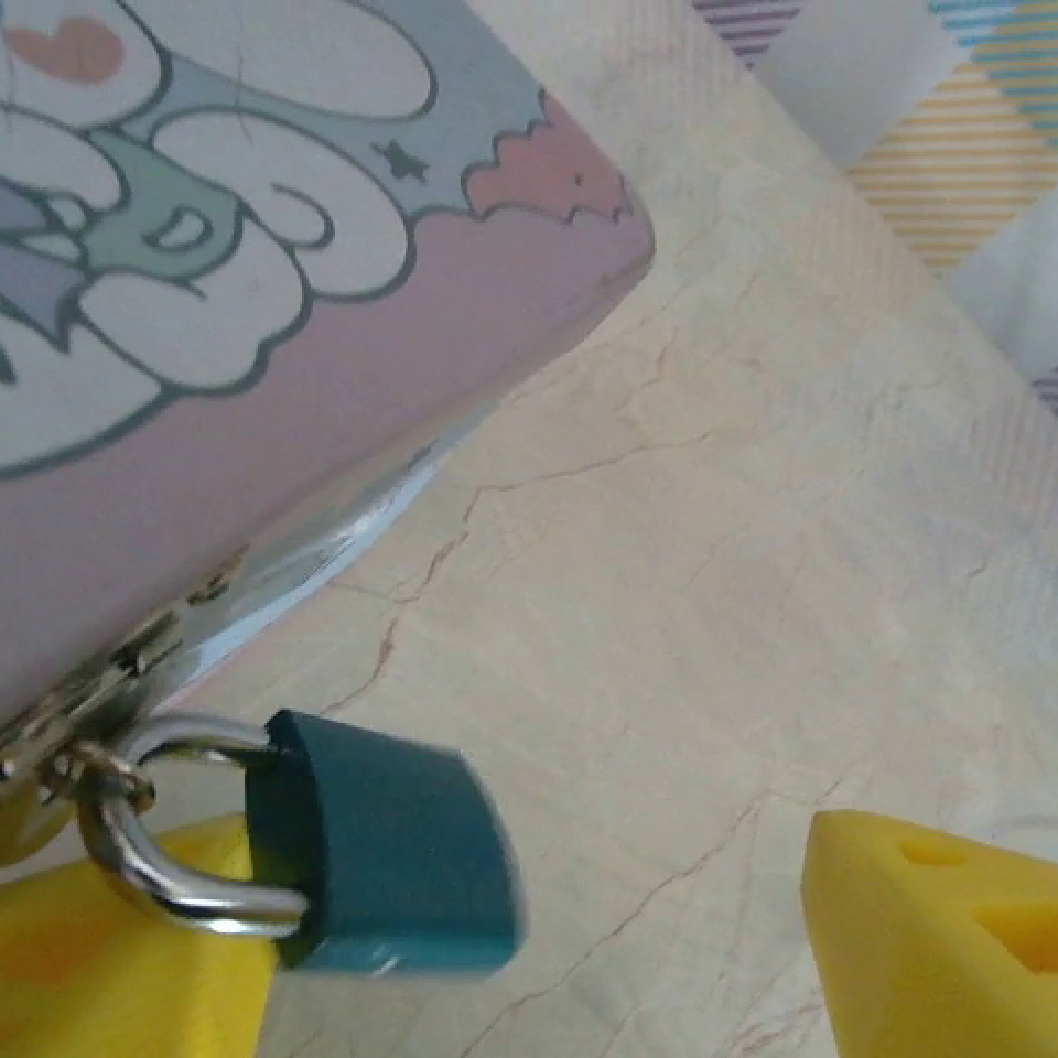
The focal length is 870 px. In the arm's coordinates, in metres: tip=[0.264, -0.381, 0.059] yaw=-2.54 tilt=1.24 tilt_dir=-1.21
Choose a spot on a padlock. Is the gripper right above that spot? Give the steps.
Padlock: at (384, 847)
Going straight down, the gripper lands at: (374, 948)
Offset right in the picture ≈ -0.023 m
Offset up in the picture ≈ -0.006 m (measured parallel to the ground, though from here the point appears above the landing spot)
Picture right, in the arm's axes = (cos(yaw), sin(yaw)) = (cos(-2.54), sin(-2.54)) = (-0.824, -0.566)
Picture up, in the arm's axes = (-sin(yaw), cos(yaw)) = (0.566, -0.824)
Move = offset right · picture right + offset up · picture up = -0.023 · (-0.824, -0.566) + (-0.006) · (0.566, -0.824) = (0.016, 0.018) m
New position = tip + move = (0.264, -0.381) + (0.016, 0.018) = (0.280, -0.363) m
Distance to move = √(0.016² + 0.018²) = 0.024 m
Lined up (within 0.02 m)? 0.024 ≥ 0.02, so no
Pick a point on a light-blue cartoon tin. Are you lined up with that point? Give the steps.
Light-blue cartoon tin: at (177, 331)
Going straight down, the gripper lands at: (374, 948)
Offset right in the picture ≈ -0.053 m
Offset up in the picture ≈ 0.012 m
Picture right, in the arm's axes = (cos(yaw), sin(yaw)) = (cos(-2.54), sin(-2.54)) = (-0.824, -0.566)
Picture up, in the arm's axes = (-sin(yaw), cos(yaw)) = (0.566, -0.824)
Move = offset right · picture right + offset up · picture up = -0.053 · (-0.824, -0.566) + 0.012 · (0.566, -0.824) = (0.050, 0.020) m
New position = tip + move = (0.264, -0.381) + (0.050, 0.020) = (0.314, -0.361) m
Distance to move = √(0.050² + 0.020²) = 0.054 m
Lined up (within 0.02 m)? 0.054 ≥ 0.02, so no
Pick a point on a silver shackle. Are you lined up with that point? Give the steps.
Silver shackle: at (135, 832)
Going straight down, the gripper lands at: (374, 948)
Offset right in the picture ≈ -0.042 m
Offset up in the picture ≈ -0.009 m (measured parallel to the ground, though from here the point appears above the landing spot)
Picture right, in the arm's axes = (cos(yaw), sin(yaw)) = (cos(-2.54), sin(-2.54)) = (-0.824, -0.566)
Picture up, in the arm's axes = (-sin(yaw), cos(yaw)) = (0.566, -0.824)
Move = offset right · picture right + offset up · picture up = -0.042 · (-0.824, -0.566) + (-0.009) · (0.566, -0.824) = (0.030, 0.031) m
New position = tip + move = (0.264, -0.381) + (0.030, 0.031) = (0.294, -0.350) m
Distance to move = √(0.030² + 0.031²) = 0.043 m
Lined up (within 0.02 m)? 0.043 ≥ 0.02, so no
